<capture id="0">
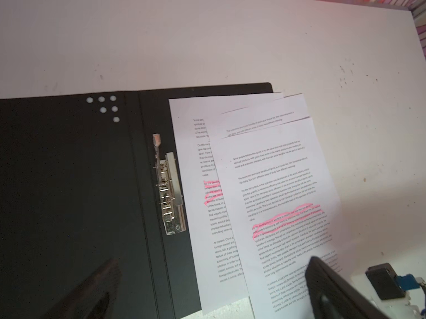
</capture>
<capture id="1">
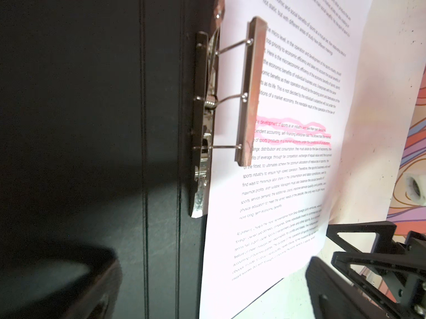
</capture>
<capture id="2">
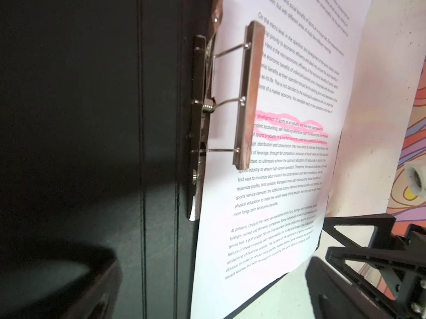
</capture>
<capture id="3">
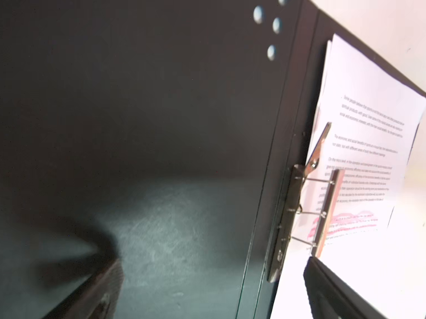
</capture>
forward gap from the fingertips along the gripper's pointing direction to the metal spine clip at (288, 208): 6.5cm.
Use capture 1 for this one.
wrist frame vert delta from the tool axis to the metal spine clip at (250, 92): Up: 7.5cm.
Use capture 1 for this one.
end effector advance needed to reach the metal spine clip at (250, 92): 4.3cm.
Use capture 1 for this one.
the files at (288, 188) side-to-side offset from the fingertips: Right: 8.2cm.
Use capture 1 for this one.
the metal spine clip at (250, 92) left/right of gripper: Right.
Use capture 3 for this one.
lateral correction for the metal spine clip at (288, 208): Right.
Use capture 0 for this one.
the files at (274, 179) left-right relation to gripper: Right.
